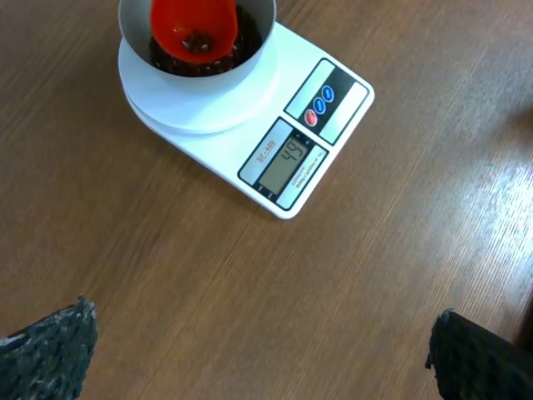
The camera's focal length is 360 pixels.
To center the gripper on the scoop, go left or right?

left

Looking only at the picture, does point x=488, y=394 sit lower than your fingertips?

yes

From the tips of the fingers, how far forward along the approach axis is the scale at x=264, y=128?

roughly 9.7 inches

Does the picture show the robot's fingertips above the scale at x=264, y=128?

no

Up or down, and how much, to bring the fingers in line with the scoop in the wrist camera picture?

up 3.0 inches

